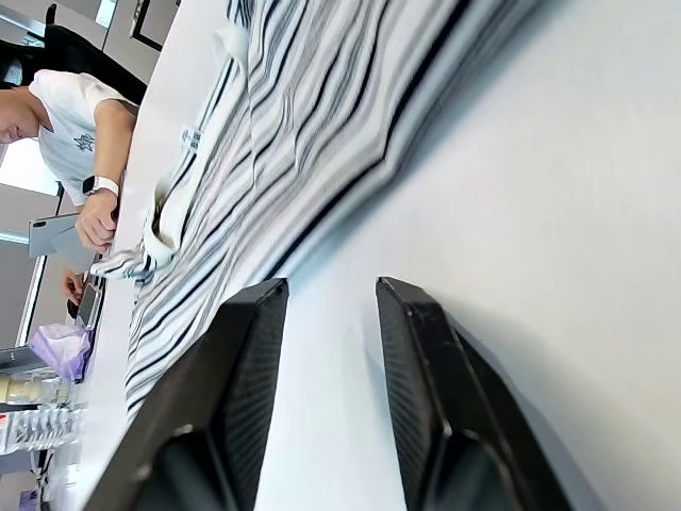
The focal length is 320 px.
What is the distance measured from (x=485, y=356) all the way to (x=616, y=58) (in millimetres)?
78

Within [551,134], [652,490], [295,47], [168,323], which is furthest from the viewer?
[168,323]

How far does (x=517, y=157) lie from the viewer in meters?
0.087

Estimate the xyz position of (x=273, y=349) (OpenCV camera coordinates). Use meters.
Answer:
(-0.018, 0.020, 0.083)

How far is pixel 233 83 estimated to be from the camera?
0.259m

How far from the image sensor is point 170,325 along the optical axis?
0.841 ft

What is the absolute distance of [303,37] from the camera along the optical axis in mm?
168

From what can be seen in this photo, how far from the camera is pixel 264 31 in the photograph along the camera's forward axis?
0.696ft

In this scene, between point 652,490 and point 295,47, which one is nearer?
point 652,490

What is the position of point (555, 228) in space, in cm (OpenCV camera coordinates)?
(5.2, -1.1, 7.8)

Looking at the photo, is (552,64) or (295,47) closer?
(552,64)

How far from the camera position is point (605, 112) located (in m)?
0.075

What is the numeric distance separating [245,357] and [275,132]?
15.7 centimetres

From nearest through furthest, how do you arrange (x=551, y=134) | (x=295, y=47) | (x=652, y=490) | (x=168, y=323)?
(x=652, y=490)
(x=551, y=134)
(x=295, y=47)
(x=168, y=323)

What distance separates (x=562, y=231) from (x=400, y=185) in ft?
0.169

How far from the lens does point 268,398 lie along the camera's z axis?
78mm

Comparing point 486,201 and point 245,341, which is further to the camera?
point 486,201

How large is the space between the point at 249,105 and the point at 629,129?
21.7cm

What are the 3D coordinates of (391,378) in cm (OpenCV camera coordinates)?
(1.2, 2.6, 8.0)

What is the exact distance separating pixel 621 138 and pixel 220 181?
0.745 feet

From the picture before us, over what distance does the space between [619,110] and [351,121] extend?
8.2 cm

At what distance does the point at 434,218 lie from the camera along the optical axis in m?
0.102

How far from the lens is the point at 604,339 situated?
0.068m
